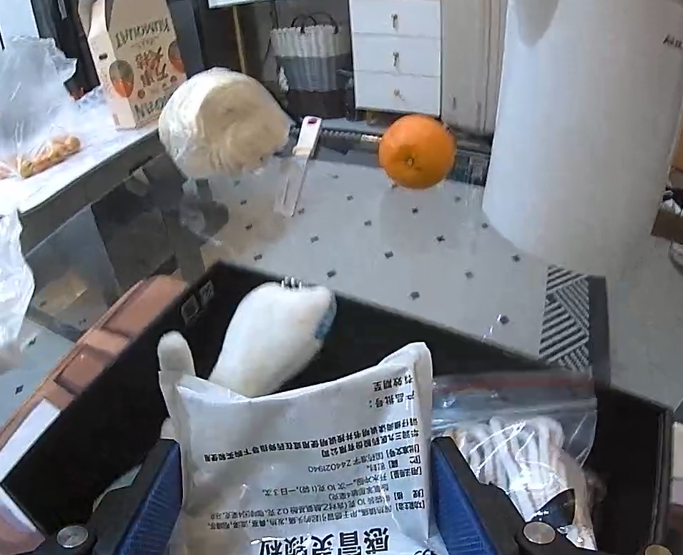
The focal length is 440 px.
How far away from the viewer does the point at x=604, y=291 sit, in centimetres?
27.0 cm
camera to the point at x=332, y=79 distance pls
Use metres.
1.731 m
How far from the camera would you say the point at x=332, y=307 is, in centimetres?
13.8 cm
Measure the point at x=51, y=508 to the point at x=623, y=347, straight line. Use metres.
0.295 m
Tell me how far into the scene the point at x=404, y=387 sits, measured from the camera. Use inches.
4.4 in
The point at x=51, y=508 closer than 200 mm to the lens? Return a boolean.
true
